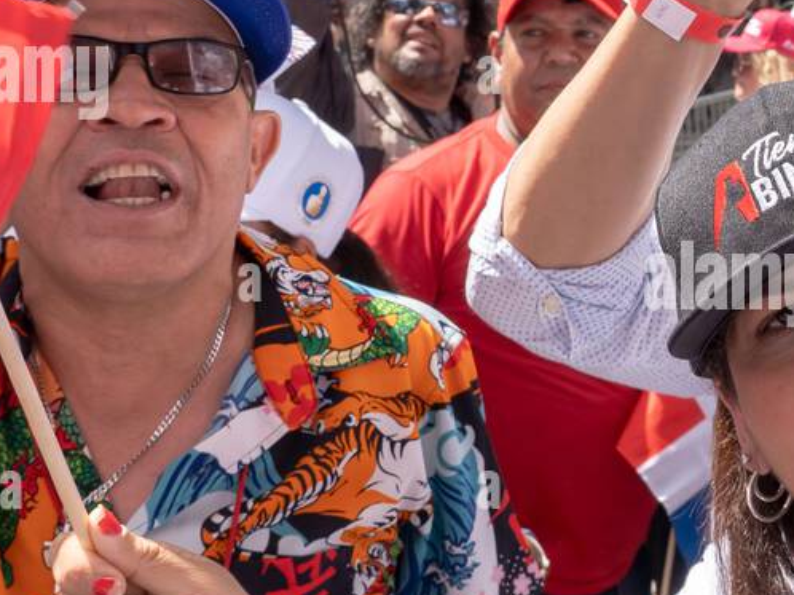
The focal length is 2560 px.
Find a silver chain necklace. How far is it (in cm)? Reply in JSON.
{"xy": [168, 415], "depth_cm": 152.0}
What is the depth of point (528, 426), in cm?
225.9
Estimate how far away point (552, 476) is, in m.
2.262
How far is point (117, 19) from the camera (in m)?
1.504
